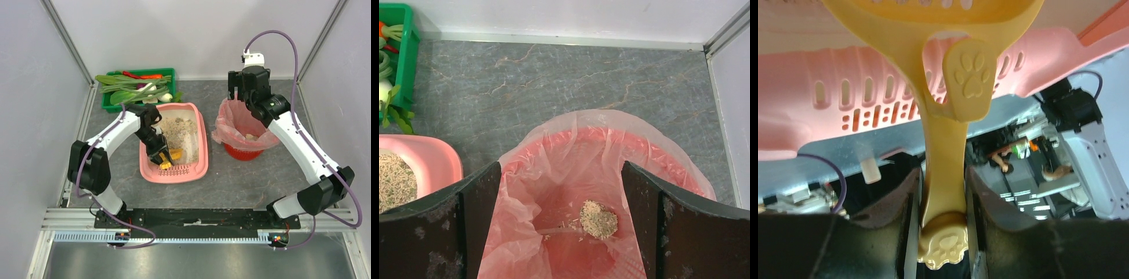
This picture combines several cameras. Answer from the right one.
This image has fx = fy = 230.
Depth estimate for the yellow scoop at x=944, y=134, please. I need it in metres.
It's about 0.106 metres away.
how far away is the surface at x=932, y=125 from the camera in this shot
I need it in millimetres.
103 millimetres, roughly.
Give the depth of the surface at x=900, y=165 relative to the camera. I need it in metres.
Around 0.825 metres.
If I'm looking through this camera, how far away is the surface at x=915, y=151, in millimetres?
Estimated at 814 millimetres.
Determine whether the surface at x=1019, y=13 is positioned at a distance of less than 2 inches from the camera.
no
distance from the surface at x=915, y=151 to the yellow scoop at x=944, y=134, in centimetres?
Just about 71.9 centimetres.
